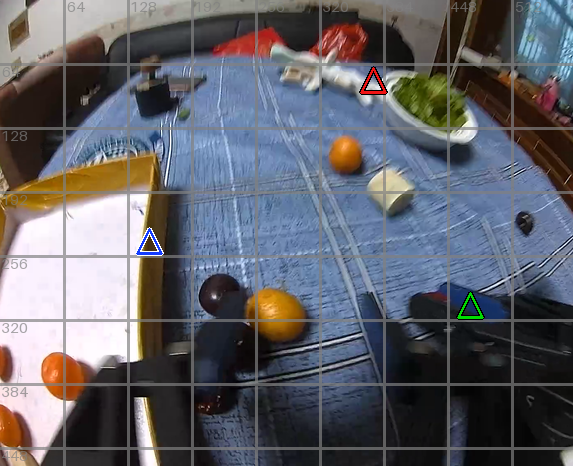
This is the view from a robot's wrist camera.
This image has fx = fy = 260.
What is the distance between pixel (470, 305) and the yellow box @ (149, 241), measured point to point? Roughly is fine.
~22 centimeters
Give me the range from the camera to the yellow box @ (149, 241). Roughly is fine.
15 centimeters.
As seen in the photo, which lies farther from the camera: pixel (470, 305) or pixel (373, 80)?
That's pixel (373, 80).
